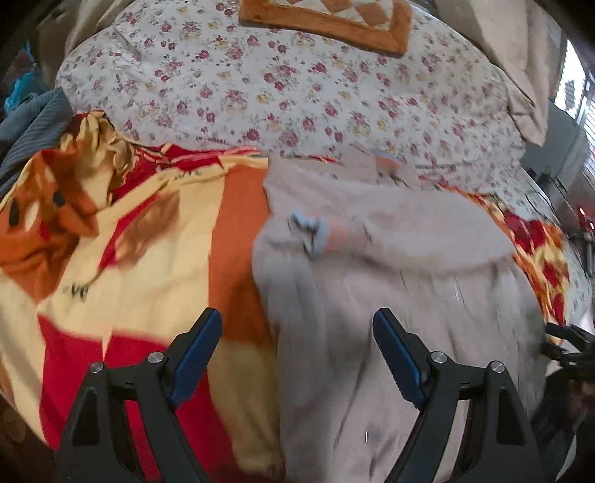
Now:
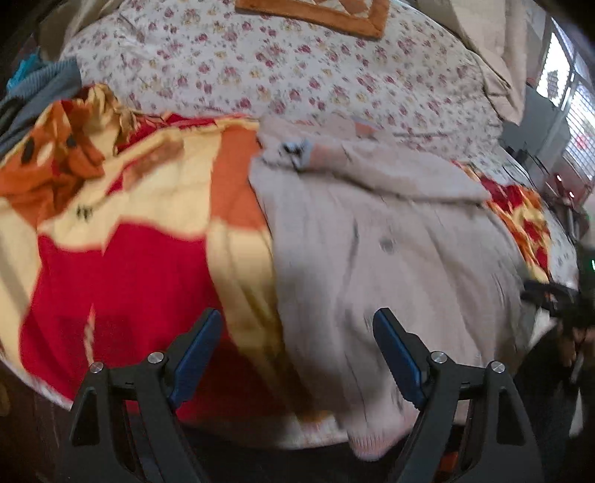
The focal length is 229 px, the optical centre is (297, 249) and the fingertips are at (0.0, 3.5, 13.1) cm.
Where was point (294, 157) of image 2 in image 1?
[306, 238]
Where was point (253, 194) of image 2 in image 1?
[256, 294]
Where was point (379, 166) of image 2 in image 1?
[402, 240]
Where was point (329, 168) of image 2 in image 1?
[345, 249]
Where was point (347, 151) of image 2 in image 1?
[367, 229]
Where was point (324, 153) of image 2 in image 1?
[341, 235]
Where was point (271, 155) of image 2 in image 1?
[279, 230]
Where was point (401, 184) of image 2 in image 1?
[424, 261]
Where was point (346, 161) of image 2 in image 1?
[366, 243]
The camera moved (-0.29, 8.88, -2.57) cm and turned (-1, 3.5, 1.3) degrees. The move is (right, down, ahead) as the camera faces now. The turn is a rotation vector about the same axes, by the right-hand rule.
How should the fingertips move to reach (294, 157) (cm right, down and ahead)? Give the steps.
Same point in image 1: (306, 238)
Lens distortion: too large to triangulate
Depth by eye ≈ 24.2 cm
Right of the camera ≈ -0.3 cm
Down from the camera ≈ -10.3 cm
From the fingertips = (right, down, depth) - fingertips = (-0.3, -10.3, 24.2) - (0.0, 3.5, 13.1) = (-0.3, -13.8, 11.1) cm
Is that point where the fingertips would close? no
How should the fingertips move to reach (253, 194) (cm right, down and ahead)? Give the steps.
Same point in image 1: (256, 294)
Lens distortion: small
Without the rotation = (256, 294) rotated by (1, -3.5, -1.3) degrees = (243, 291)
Disparity in y = 291 - 194 = 97 px
Pixels from centre = 291 - 249 = 42 px
Depth = (focal length * move down - pixels from centre * move ahead) / disparity = (229 * 8.88 - 42 * (-2.57)) / 97 = (2033.52 - (-107.94)) / 97 = 2141.46 / 97 = 22.1 cm
Right of the camera ≈ -4.4 cm
Down from the camera ≈ -5.5 cm
From the fingertips = (right, down, depth) - fingertips = (-4.4, -5.5, 22.1) - (0.0, 3.5, 13.1) = (-4.4, -9.0, 9.0) cm
Is that point where the fingertips would close? no
